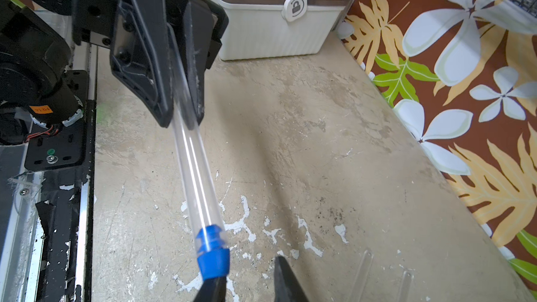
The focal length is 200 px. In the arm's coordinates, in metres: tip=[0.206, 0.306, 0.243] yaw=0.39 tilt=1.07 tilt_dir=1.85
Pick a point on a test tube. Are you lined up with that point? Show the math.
Test tube: pixel (204, 213)
Where the gripper would land if lowered vertically: (215, 289)
Offset right in the picture ≈ -0.023 m
Offset up in the picture ≈ 0.017 m
Picture right, in the arm's axes = (cos(yaw), sin(yaw)) = (cos(0.39), sin(0.39)) = (0.925, 0.380)
Picture up, in the arm's axes = (-sin(yaw), cos(yaw)) = (-0.380, 0.925)
Move = offset right × picture right + offset up × picture up = -0.023 × (0.925, 0.380) + 0.017 × (-0.380, 0.925) = (-0.028, 0.007) m
Goal = tip + move = (0.206, 0.306) + (-0.028, 0.007) = (0.178, 0.313) m
Distance to move = √((-0.028)² + 0.007²) = 0.029 m
Lined up (within 0.02 m)? 0.029 ≥ 0.02, so no
